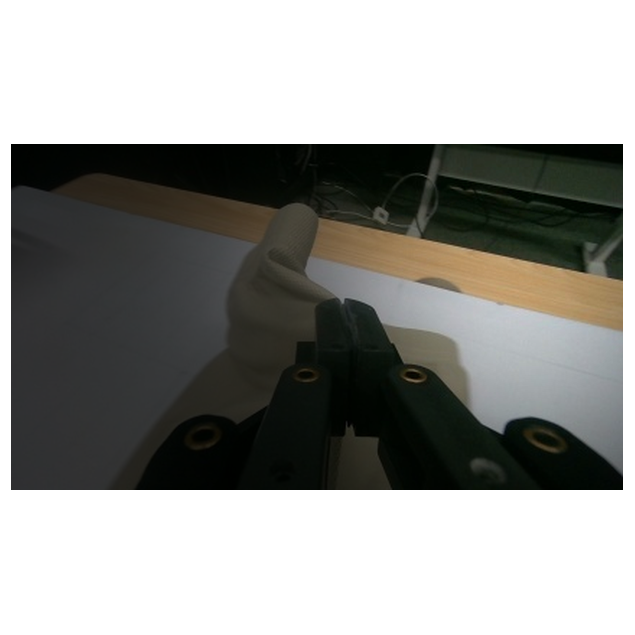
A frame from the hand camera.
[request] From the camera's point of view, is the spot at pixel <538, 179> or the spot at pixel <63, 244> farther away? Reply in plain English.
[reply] Comparing the spot at pixel <538, 179> and the spot at pixel <63, 244>, the more distant object is the spot at pixel <538, 179>.
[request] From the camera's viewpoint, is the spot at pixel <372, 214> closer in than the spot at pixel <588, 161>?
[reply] No.
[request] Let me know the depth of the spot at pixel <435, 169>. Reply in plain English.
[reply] In camera coordinates, the spot at pixel <435, 169> has a depth of 1.3 m.
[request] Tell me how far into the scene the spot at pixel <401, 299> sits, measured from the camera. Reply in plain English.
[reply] The spot at pixel <401, 299> appears at a camera distance of 0.3 m.
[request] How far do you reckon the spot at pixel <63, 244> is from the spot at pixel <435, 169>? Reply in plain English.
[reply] The distance of the spot at pixel <63, 244> from the spot at pixel <435, 169> is about 1.4 m.
